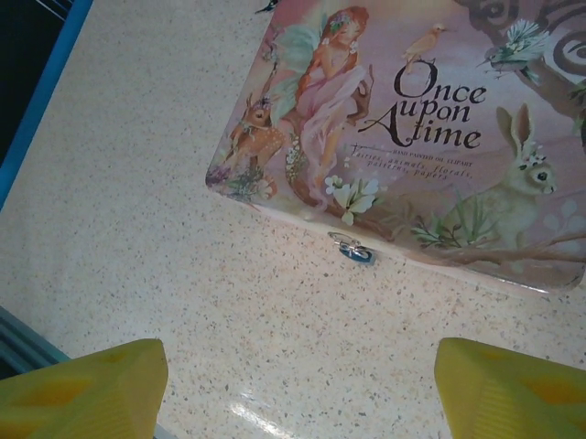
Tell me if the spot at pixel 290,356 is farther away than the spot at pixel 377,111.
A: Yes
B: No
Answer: A
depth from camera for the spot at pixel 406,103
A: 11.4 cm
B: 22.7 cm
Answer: B
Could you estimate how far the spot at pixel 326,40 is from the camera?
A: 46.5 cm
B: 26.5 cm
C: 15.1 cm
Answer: B
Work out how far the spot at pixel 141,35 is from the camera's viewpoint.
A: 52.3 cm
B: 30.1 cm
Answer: A
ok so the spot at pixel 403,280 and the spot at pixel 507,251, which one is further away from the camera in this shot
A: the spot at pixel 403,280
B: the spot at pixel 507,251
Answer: A
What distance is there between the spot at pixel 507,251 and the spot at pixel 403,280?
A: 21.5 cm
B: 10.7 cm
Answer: B
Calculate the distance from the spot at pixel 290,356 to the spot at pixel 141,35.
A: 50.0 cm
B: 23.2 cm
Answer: A
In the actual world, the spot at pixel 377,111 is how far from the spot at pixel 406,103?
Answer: 1.8 cm
